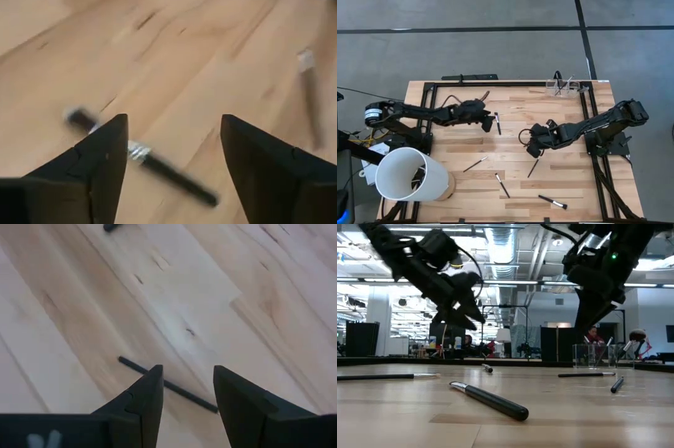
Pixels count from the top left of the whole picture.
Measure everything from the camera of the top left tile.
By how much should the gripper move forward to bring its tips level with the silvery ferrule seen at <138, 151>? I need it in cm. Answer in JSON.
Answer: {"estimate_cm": 8.0}
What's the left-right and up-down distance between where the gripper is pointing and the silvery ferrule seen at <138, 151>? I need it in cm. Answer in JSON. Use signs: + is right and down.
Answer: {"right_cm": -2.2, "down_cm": 6.8}
